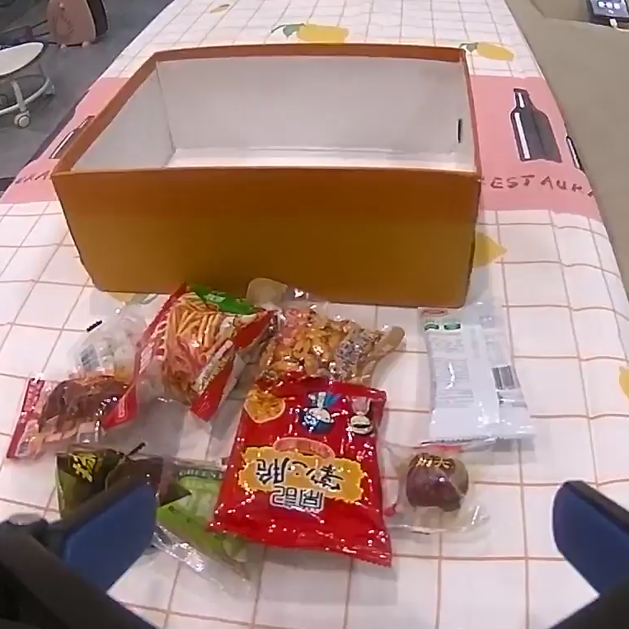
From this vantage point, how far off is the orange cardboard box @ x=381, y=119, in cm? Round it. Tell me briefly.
The orange cardboard box @ x=381, y=119 is at a depth of 55cm.

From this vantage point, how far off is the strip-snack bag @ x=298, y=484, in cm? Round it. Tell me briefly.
The strip-snack bag @ x=298, y=484 is at a depth of 30cm.

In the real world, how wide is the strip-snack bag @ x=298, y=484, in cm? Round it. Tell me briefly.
The strip-snack bag @ x=298, y=484 measures 8cm across.

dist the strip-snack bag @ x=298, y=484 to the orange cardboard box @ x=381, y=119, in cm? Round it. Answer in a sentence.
In the real scene, the strip-snack bag @ x=298, y=484 and the orange cardboard box @ x=381, y=119 are separated by 38cm, point to point.

